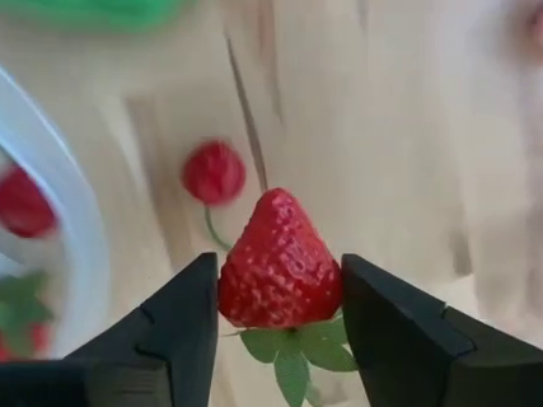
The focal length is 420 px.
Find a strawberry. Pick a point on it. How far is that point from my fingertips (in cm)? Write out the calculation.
Where the fingertips would meet: at (290, 273), depth ≈ 10.9 cm
Strawberry: at (281, 277), depth ≈ 9.4 cm
Forward = object depth - fingertip depth = 9.4 - 10.9 = -1.5 cm
Right of the fingertips ≈ -0.3 cm
Down from the fingertips ≈ -0.1 cm
Straight-line distance = √(forward² + right² + down²) = √((-1.5)² + (-0.3)² + (-0.1)²) = 1.5 cm
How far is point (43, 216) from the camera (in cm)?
15.6
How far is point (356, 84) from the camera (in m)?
0.173
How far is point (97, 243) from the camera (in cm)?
16.9
